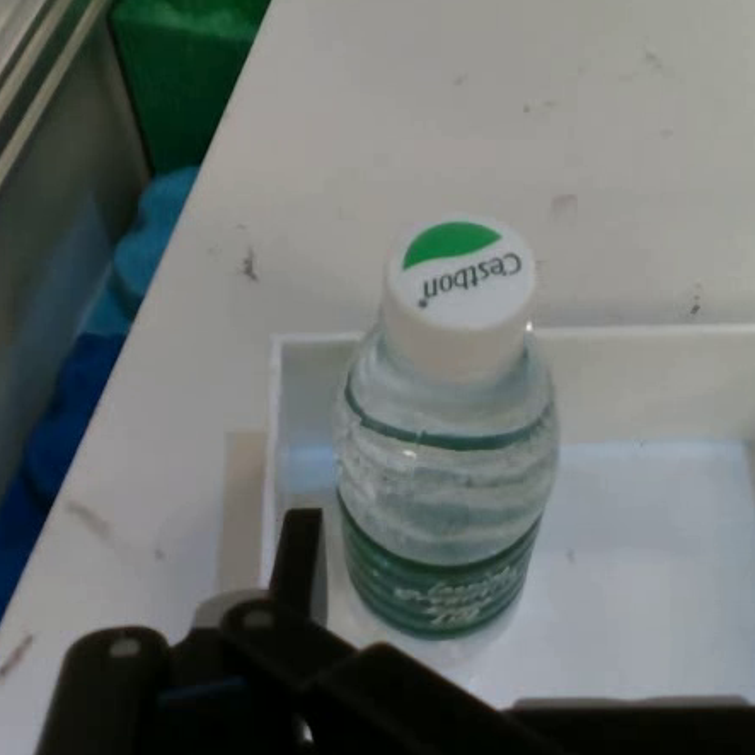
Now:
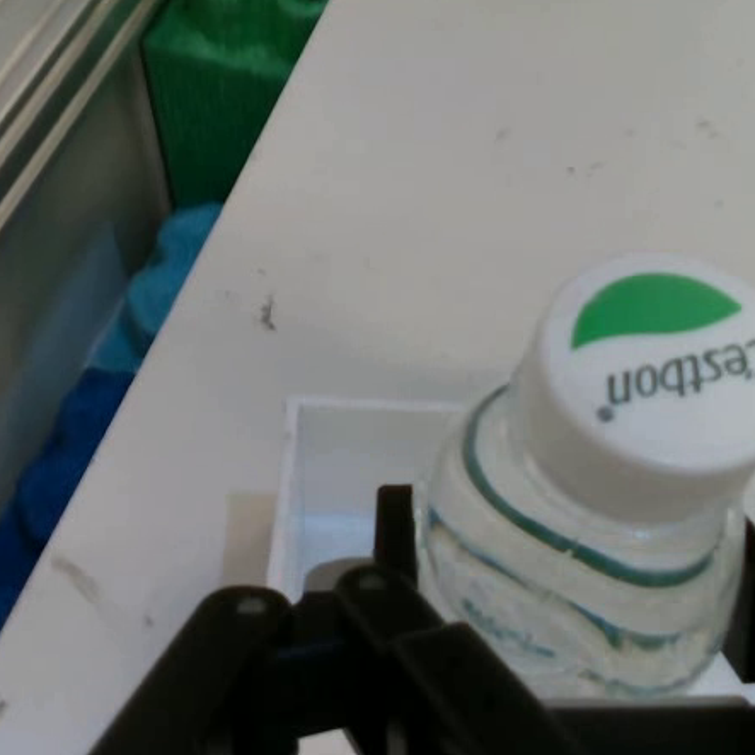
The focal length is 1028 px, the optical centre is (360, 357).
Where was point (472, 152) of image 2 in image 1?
[433, 101]
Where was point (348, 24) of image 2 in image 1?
out of view
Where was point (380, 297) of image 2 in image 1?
[354, 244]
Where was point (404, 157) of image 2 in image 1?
[368, 110]
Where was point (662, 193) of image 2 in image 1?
[613, 128]
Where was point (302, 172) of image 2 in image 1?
[272, 131]
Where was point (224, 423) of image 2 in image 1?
[215, 371]
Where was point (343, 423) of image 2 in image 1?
[323, 359]
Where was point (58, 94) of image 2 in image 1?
[33, 71]
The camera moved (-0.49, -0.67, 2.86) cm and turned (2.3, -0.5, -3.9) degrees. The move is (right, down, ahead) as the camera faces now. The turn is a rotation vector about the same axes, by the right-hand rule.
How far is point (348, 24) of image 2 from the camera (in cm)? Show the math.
In image 1: out of view, so can't triangulate
Estimated depth: about 52.9 cm
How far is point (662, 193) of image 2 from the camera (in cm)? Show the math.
In image 1: (613, 128)
Lens distortion: small
With the camera's turn undone = (613, 128) rotated by (-2.3, 0.5, 3.9) degrees = (634, 188)
Shift in x = 634 - 662 = -28 px
Pixels from centre = 634 - 360 = 274 px
Depth = (focal length * move right - pixels from centre * move ahead) / shift = (1028 * (-0.49) - 274 * 2.86) / (-28) = (-503.72 - 783.64) / (-28) = -1287.36 / (-28) = 46.0 cm
